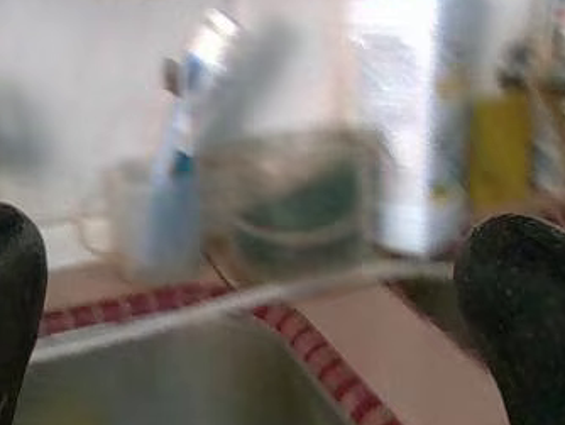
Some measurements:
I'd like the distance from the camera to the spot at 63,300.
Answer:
The scene depth at the spot at 63,300 is 0.472 m.
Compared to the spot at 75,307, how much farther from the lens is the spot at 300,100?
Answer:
Measured from the camera, the spot at 300,100 sits behind the spot at 75,307 by 0.086 m.
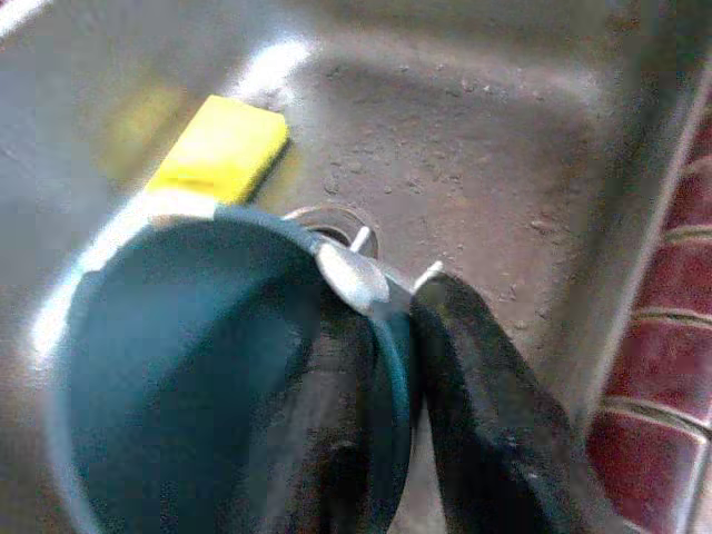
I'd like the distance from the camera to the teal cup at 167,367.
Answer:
The scene depth at the teal cup at 167,367 is 0.122 m.
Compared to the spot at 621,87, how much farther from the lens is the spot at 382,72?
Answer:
Measured from the camera, the spot at 382,72 sits behind the spot at 621,87 by 0.069 m.
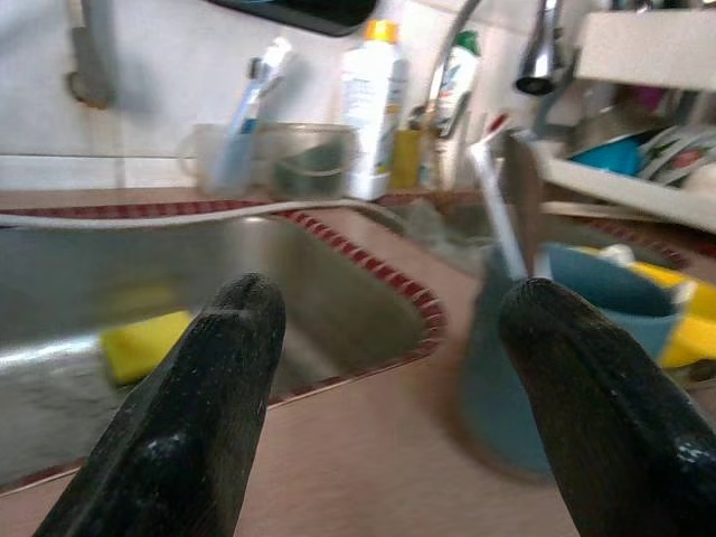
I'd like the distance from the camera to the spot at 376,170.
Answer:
The scene depth at the spot at 376,170 is 0.621 m.
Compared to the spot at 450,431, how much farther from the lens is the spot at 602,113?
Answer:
Measured from the camera, the spot at 602,113 sits behind the spot at 450,431 by 0.605 m.
